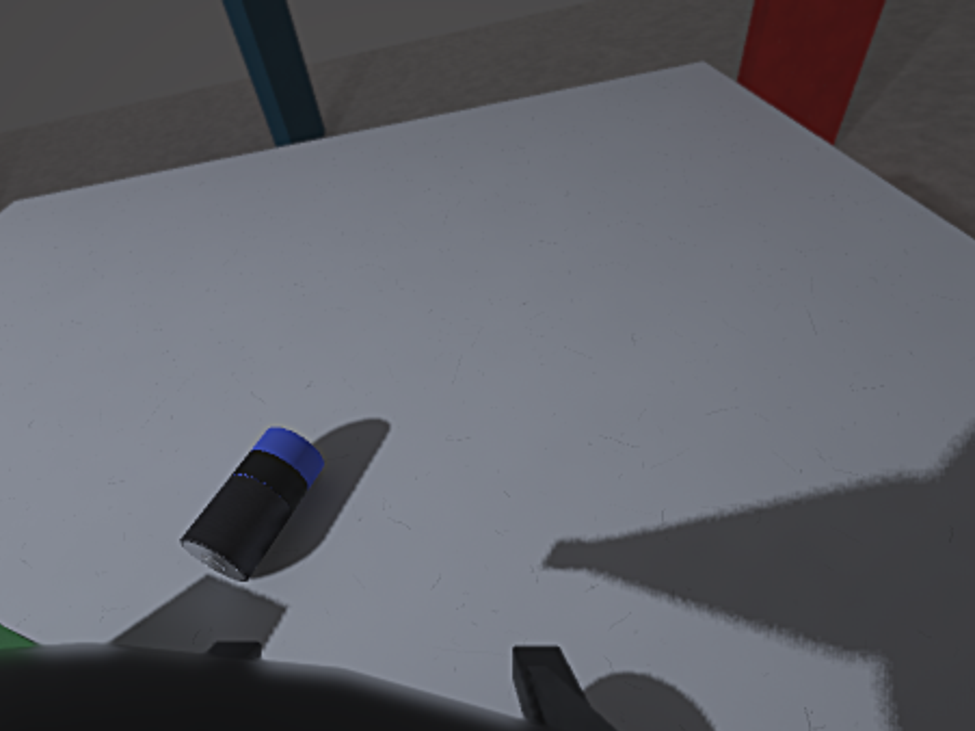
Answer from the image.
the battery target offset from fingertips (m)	0.051 left, 0.018 up, 0.070 forward
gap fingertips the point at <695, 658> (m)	0.090
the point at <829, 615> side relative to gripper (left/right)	right
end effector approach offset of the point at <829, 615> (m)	0.041
